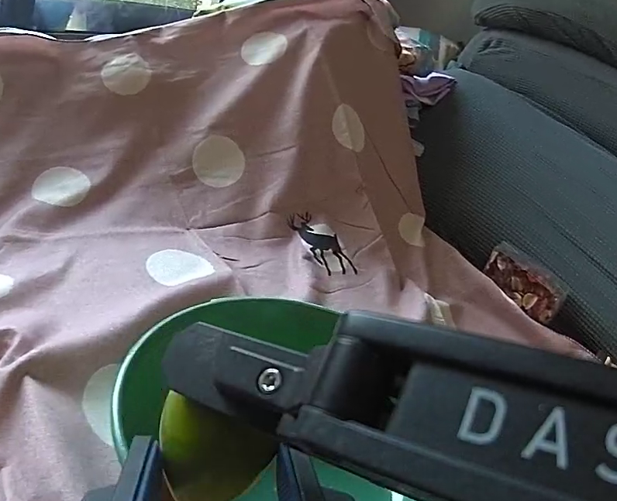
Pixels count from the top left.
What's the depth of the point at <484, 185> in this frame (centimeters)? 72.7 cm.
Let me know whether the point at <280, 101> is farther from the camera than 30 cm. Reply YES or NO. YES.
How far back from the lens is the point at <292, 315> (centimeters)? 32.3 cm.
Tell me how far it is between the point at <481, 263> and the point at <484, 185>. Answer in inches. 5.4 in.
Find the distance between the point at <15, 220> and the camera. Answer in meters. 0.417 m.
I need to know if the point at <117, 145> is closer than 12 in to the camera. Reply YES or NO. NO.
